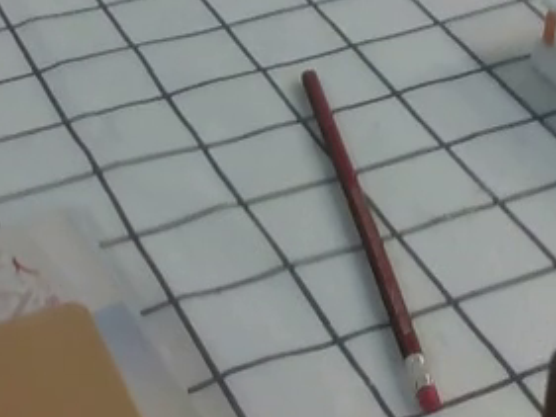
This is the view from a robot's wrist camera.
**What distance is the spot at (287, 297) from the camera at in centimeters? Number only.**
44.7

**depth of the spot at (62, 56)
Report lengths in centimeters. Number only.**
55.0

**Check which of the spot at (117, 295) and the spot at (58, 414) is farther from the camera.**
spot at (117, 295)

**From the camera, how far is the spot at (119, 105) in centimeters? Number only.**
52.5

